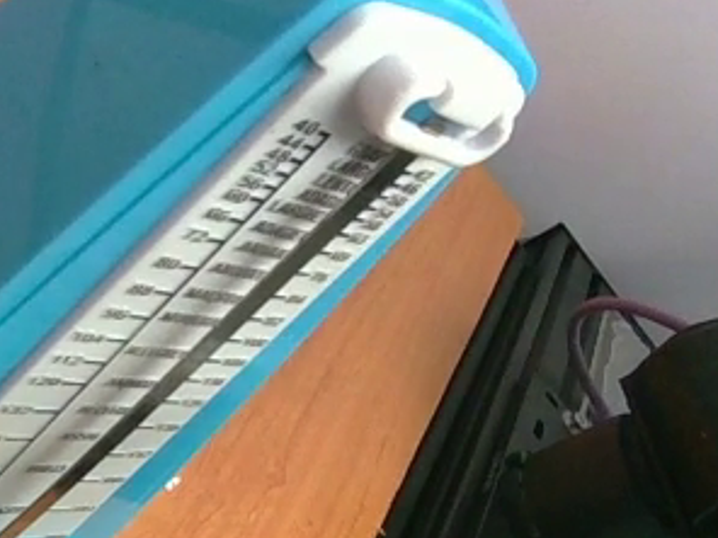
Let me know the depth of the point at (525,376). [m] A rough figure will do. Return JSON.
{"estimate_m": 0.54}
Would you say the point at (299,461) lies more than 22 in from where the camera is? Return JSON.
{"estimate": false}
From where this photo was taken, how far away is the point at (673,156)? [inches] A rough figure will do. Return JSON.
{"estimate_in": 27}
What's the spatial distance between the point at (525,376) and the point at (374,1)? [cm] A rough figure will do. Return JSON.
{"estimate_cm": 47}
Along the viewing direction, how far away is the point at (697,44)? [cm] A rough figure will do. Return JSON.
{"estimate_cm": 66}
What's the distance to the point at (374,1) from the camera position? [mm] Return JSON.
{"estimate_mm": 94}
